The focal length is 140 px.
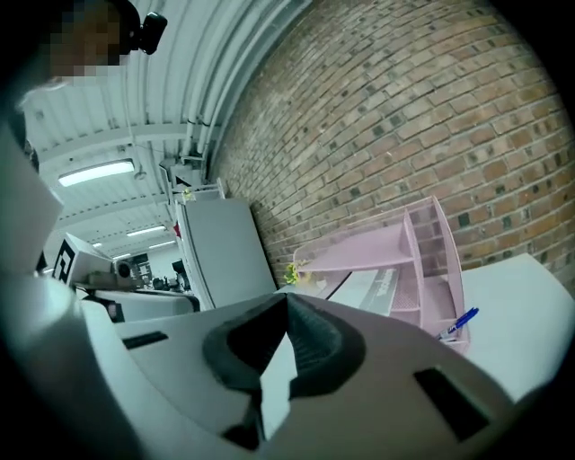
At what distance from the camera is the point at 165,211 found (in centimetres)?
311.4

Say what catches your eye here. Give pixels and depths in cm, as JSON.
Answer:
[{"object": "notebook", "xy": [373, 290], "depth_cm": 22.7}]

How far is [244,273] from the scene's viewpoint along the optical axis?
91.3cm

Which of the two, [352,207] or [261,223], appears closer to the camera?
[352,207]

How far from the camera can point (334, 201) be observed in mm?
605

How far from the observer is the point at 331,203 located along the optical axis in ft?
2.027

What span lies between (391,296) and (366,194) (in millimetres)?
425

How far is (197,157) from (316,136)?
1784mm

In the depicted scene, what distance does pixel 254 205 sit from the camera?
3.735ft

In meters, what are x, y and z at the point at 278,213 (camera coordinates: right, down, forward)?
(-0.059, -0.110, 0.923)

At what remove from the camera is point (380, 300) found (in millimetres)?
187

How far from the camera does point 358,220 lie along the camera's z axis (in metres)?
0.539

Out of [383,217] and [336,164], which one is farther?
[336,164]

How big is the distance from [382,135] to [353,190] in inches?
9.73

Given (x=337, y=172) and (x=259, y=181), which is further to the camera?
(x=259, y=181)

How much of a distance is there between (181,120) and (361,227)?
2279mm

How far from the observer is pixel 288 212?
847 mm

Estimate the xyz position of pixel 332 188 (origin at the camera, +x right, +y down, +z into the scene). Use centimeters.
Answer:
(20.8, -19.0, 59.5)
